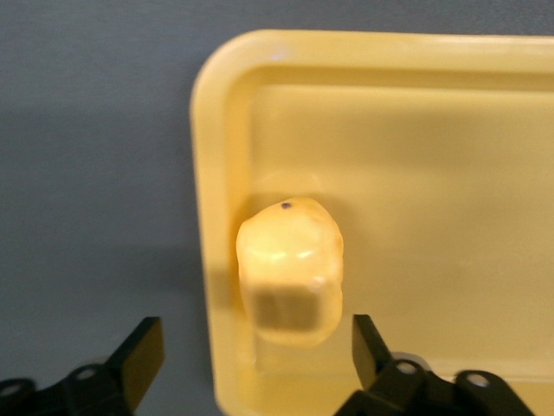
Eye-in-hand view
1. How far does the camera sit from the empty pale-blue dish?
not in the image
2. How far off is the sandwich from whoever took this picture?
not in view
